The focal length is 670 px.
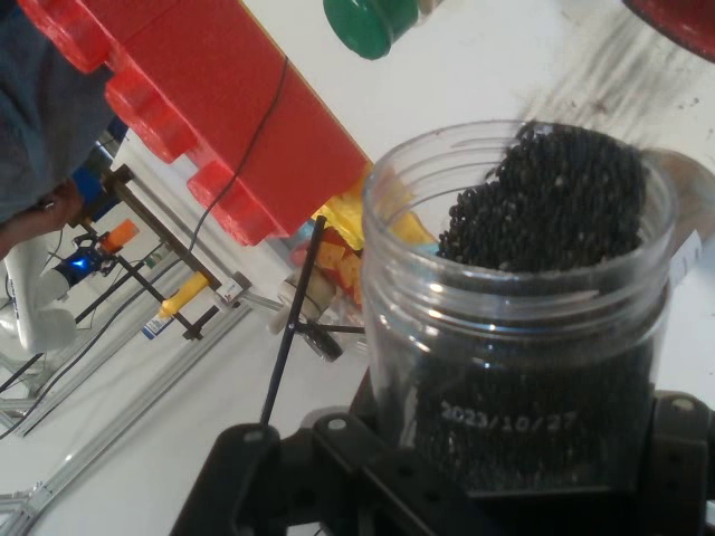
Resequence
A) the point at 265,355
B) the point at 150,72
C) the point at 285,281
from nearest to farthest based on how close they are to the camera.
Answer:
the point at 150,72 < the point at 285,281 < the point at 265,355

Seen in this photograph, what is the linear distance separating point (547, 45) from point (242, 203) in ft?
1.835

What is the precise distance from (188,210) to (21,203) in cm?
78.0

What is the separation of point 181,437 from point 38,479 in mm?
957

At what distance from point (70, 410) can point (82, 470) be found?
664 mm

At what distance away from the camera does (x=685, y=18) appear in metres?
0.222

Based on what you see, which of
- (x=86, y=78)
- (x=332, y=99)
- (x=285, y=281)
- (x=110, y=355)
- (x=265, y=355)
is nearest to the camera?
(x=332, y=99)

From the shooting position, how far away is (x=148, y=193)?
6.862 feet

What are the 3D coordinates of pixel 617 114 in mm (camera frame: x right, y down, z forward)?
(136, -81, 361)

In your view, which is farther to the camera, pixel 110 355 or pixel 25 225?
pixel 110 355

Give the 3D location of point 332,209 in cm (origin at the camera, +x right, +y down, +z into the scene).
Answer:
(-4.3, -8.9, 104.4)

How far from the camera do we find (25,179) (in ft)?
3.175

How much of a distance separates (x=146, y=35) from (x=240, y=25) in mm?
113

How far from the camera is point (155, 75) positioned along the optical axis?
0.809 meters

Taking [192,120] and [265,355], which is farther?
[265,355]

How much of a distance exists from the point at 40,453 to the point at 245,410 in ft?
4.693

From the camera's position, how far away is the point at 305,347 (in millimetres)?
2005

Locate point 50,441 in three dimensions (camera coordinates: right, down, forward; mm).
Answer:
(-1418, 805, 3130)

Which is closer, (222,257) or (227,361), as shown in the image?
(222,257)

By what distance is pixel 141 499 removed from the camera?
2269 mm

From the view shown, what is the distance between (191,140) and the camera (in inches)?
33.87

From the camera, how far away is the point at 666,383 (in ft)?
1.777

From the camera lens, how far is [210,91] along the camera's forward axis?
0.828 m
